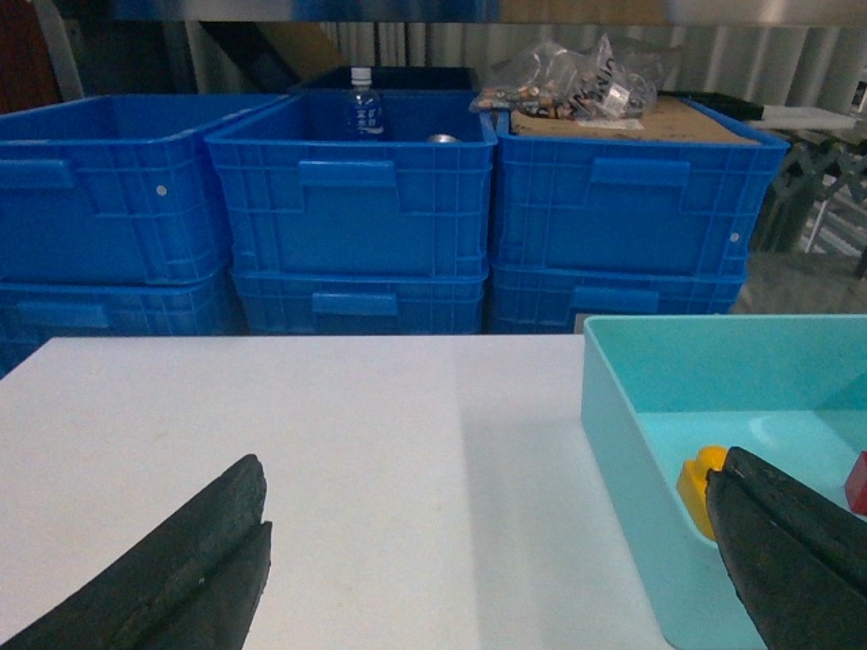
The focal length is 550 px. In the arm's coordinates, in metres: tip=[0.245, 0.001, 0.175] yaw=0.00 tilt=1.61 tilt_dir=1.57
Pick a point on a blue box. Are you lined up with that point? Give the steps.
Blue box: at (630, 447)
Going straight down, the gripper lands: below the image
Offset right in the image ≈ 0.110 m
Offset up in the image ≈ 0.201 m
Image right, in the arm's axes = (cos(yaw), sin(yaw)) = (cos(0.00), sin(0.00)) = (1.000, 0.000)
Image up, in the arm's axes = (-sin(yaw), cos(yaw)) = (0.000, 1.000)
Move = offset right · image right + offset up · image up = 0.110 · (1.000, 0.000) + 0.201 · (0.000, 1.000) = (0.110, 0.201) m
Goal = tip + move = (0.245, 0.001) + (0.110, 0.201) = (0.355, 0.202) m
Distance to move = √(0.110² + 0.201²) = 0.229 m
Lined up (within 0.02 m)? 0.229 ≥ 0.02, so no
